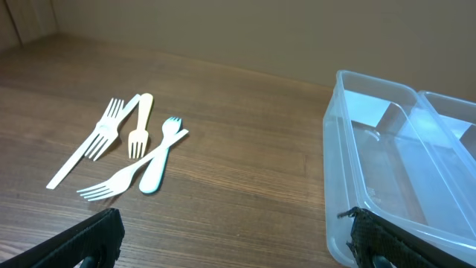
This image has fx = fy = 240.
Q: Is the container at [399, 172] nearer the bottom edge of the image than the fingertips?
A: no
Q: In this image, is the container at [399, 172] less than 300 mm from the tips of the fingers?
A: no
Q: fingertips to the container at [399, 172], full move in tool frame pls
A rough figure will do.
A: right by 257 mm, down by 150 mm and forward by 248 mm
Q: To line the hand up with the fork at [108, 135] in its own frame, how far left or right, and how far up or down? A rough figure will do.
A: left by 180 mm and down by 75 mm
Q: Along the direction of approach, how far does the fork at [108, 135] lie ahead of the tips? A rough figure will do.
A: 227 mm
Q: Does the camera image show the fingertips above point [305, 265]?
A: yes
